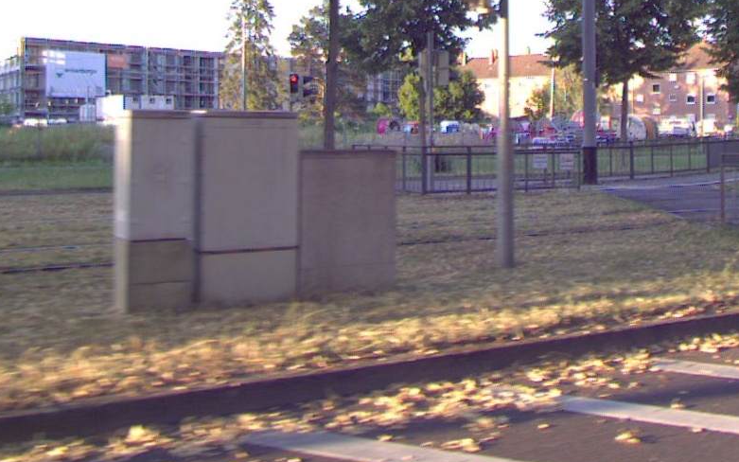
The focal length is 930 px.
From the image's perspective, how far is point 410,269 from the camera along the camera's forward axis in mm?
8546

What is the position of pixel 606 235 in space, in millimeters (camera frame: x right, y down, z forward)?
(2691, 32, 10650)

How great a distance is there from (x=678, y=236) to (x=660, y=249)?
1.42 m

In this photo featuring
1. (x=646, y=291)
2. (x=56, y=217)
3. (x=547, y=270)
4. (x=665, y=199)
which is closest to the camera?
(x=646, y=291)

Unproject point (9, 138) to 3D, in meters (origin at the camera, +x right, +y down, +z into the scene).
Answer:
(-14.47, -3.60, 37.51)

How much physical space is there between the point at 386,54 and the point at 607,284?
25932 millimetres

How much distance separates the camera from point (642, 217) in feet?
40.0

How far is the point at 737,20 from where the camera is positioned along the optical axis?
41.3m

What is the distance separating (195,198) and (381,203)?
5.09 feet

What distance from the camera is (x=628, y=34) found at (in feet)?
133

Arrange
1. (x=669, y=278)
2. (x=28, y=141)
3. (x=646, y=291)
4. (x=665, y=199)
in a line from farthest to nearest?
(x=28, y=141), (x=665, y=199), (x=669, y=278), (x=646, y=291)

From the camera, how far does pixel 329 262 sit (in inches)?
286

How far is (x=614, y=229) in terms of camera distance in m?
11.2

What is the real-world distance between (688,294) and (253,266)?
10.3 ft

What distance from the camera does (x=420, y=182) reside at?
17.5 m

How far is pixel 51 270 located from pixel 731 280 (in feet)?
18.5

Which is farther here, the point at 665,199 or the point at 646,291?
the point at 665,199

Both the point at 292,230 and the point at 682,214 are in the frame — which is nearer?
the point at 292,230

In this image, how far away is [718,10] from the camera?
138ft

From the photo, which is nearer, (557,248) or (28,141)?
(557,248)

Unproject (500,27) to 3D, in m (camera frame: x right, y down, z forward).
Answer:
(1.25, -1.85, 8.71)

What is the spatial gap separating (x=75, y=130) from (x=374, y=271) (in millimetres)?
35282

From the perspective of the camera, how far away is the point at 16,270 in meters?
8.11
